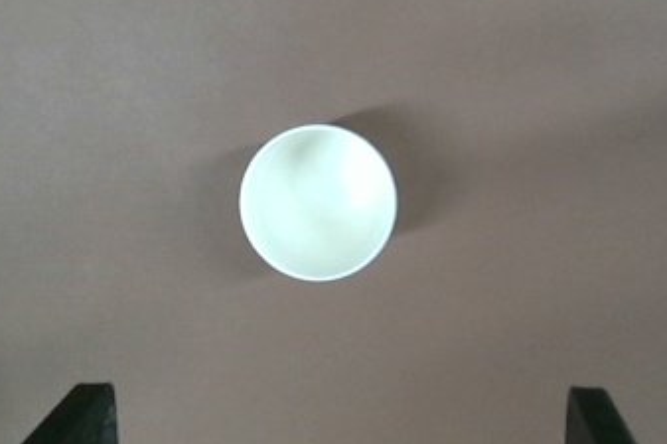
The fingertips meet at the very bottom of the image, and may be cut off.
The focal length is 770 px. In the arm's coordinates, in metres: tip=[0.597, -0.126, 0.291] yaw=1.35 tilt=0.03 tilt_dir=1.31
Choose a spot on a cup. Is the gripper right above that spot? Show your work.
Cup: pixel (318, 188)
Going straight down, the gripper lands at: (356, 201)
Offset right in the picture ≈ -0.021 m
Offset up in the picture ≈ 0.008 m
Picture right, in the arm's axes = (cos(yaw), sin(yaw)) = (cos(1.35), sin(1.35)) = (0.219, 0.976)
Picture up, in the arm's axes = (-sin(yaw), cos(yaw)) = (-0.976, 0.219)
Move = offset right × picture right + offset up × picture up = -0.021 × (0.219, 0.976) + 0.008 × (-0.976, 0.219) = (-0.012, -0.019) m
Target = tip + move = (0.597, -0.126) + (-0.012, -0.019) = (0.585, -0.145) m
Length of the move = √((-0.012)² + (-0.019)²) = 0.022 m
Lined up (within 0.02 m)? 0.022 ≥ 0.02, so no
